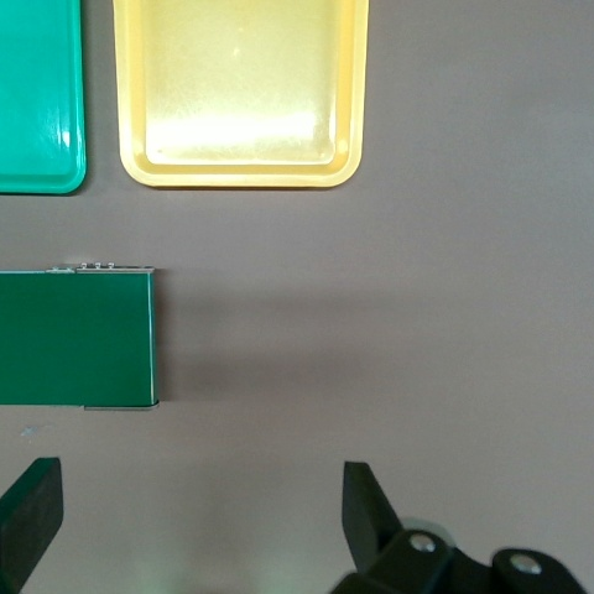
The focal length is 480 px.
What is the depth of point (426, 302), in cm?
58.2
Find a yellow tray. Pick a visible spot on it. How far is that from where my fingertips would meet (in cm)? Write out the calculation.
Where the fingertips would meet: at (206, 473), depth ≈ 16.4 cm
Yellow tray: at (235, 74), depth ≈ 53.1 cm
Ahead = object depth − fingertip depth = 53.1 − 16.4 = 36.7 cm
Right of the fingertips ≈ 0.8 cm
Down from the fingertips ≈ -31.0 cm
Total distance = √(ahead² + right² + down²) = √(36.7² + 0.8² + (-31.0)²) = 48.0 cm
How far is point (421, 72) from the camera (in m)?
0.531
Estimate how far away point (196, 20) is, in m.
0.519
